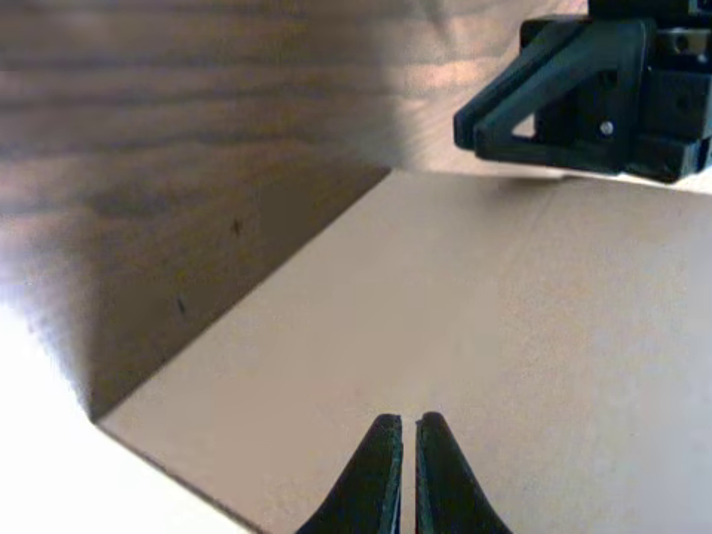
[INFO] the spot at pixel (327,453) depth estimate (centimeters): 12.8
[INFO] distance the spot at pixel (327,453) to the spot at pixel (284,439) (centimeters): 1.4
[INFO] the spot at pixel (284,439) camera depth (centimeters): 13.5
